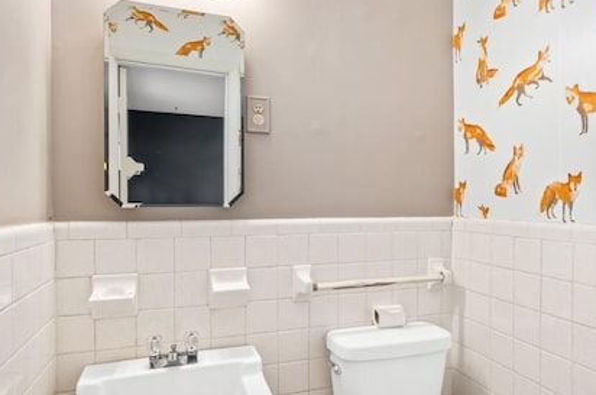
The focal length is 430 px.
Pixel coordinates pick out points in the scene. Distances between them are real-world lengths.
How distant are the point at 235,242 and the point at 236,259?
6 cm

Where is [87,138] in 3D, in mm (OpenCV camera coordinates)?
(-659, -186, 1428)

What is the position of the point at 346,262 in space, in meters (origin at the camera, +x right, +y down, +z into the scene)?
(0.19, 0.25, 1.62)

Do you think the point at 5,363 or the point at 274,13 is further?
the point at 274,13

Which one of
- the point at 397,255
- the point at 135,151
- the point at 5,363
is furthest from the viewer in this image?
the point at 397,255

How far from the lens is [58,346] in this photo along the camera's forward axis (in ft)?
4.53

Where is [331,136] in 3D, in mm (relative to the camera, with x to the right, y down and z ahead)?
(134, -230, 1635)

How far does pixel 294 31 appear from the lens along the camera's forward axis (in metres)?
1.60

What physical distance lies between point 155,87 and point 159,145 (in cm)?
19

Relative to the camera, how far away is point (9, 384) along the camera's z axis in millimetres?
1017

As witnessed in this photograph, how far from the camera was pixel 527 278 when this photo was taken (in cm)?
136

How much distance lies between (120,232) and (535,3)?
1.52m

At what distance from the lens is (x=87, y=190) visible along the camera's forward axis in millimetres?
1420

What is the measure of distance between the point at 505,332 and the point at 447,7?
1.31 metres

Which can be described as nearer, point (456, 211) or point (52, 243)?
point (52, 243)

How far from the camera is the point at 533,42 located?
1343 mm

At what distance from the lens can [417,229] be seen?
1699 mm

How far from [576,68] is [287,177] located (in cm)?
98

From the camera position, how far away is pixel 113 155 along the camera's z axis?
141cm

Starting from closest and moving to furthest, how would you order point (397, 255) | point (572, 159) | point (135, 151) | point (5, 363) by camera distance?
point (5, 363), point (572, 159), point (135, 151), point (397, 255)

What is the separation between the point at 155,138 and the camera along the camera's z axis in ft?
4.73

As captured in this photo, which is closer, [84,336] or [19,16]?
[19,16]

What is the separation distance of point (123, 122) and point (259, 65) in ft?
1.62
